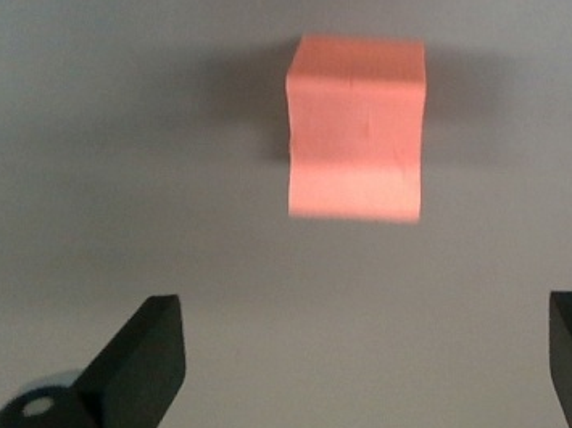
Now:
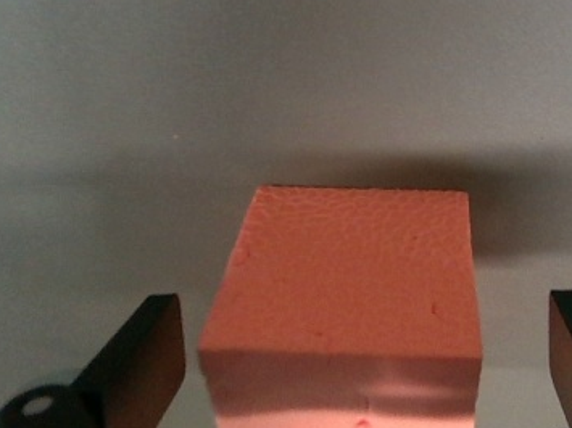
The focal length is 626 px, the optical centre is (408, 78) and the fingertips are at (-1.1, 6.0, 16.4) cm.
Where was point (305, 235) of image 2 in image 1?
[335, 52]
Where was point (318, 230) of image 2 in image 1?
[341, 51]
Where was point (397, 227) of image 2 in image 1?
[382, 56]
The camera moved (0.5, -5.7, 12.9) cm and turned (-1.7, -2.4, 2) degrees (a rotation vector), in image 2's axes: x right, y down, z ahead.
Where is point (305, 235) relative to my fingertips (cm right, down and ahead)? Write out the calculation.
In image 1: (335, 52)
Lens distortion: small
Without the rotation = (335, 52) rotated by (1.7, 2.4, -2) degrees = (360, 36)
Shift in y = 36 - 235 = -199 px
Pixels from centre = 36 - 78 = -42 px
Depth = (focal length * move down - pixels from centre * move ahead) / shift = (626 * (-5.7) - (-42) * 12.9) / (-199) = (-3568.2 - (-541.8)) / (-199) = -3026.4 / (-199) = 15.2 cm
Right of the camera = (x - centre x) * depth / focal length = (305 - 408) * 15.2 / 626 = -2.5 cm
Down from the camera = (y - centre y) * depth / focal length = (235 - 78) * 15.2 / 626 = 3.8 cm
Offset = (right, down, depth) - fingertips = (-2.5, 3.8, 15.2) - (-1.1, 6.0, 16.4) = (-1.4, -2.2, -1.2) cm
Is that point where the fingertips would close? no
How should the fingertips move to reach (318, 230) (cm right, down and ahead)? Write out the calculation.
In image 1: (341, 51)
Lens distortion: small
Without the rotation = (341, 51) rotated by (1.7, 2.4, -2) degrees = (366, 34)
Shift in y = 34 - 230 = -196 px
Pixels from centre = 34 - 78 = -44 px
Depth = (focal length * move down - pixels from centre * move ahead) / shift = (626 * (-5.7) - (-44) * 12.9) / (-196) = (-3568.2 - (-567.6)) / (-196) = -3000.6 / (-196) = 15.3 cm
Right of the camera = (x - centre x) * depth / focal length = (318 - 408) * 15.3 / 626 = -2.2 cm
Down from the camera = (y - centre y) * depth / focal length = (230 - 78) * 15.3 / 626 = 3.7 cm
Offset = (right, down, depth) - fingertips = (-2.2, 3.7, 15.3) - (-1.1, 6.0, 16.4) = (-1.1, -2.3, -1.1) cm
Is that point where the fingertips would close? no
